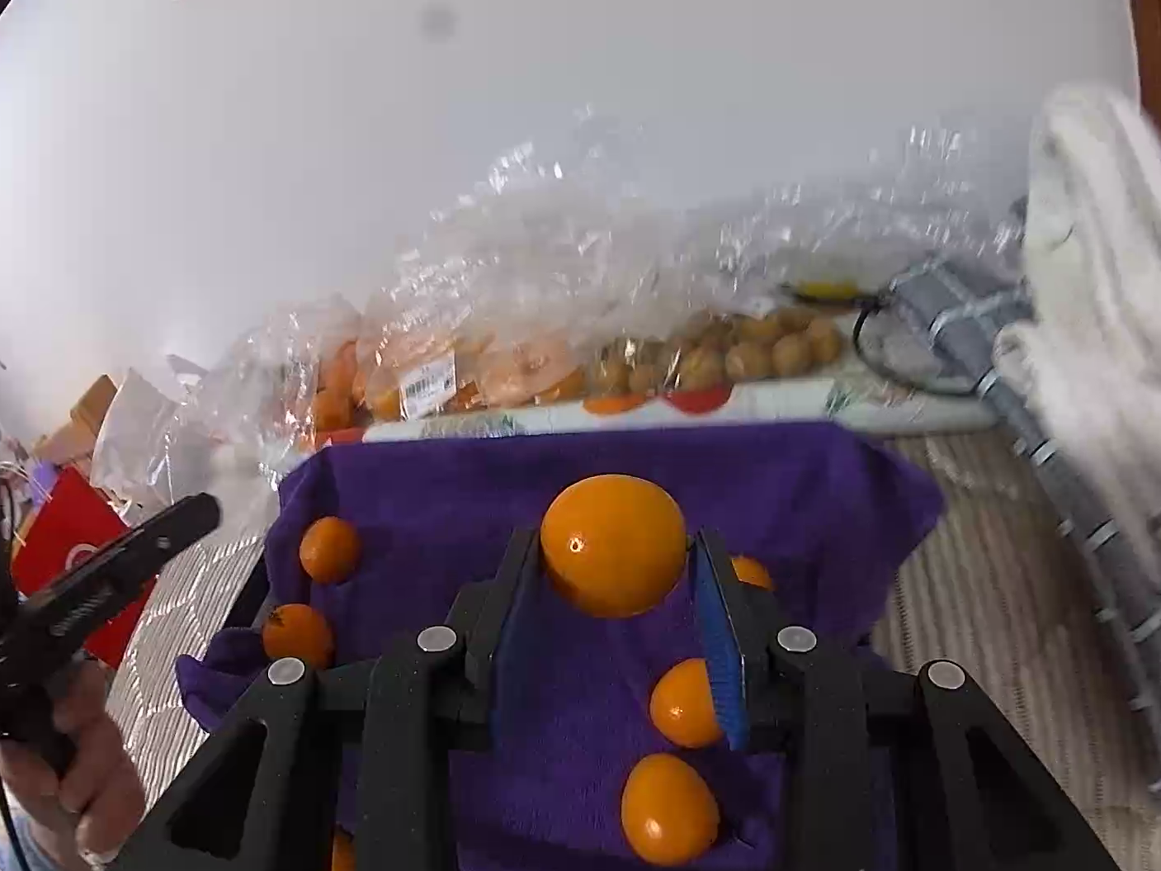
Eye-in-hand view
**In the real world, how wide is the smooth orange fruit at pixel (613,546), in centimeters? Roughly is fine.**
About 3 cm, judging by the image.

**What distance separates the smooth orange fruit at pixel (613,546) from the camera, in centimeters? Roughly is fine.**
Estimated at 10 cm.

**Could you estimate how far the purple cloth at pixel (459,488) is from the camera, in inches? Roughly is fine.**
Estimated at 11 in.

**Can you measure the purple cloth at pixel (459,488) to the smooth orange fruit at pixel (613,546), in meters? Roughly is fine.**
Close to 0.20 m.

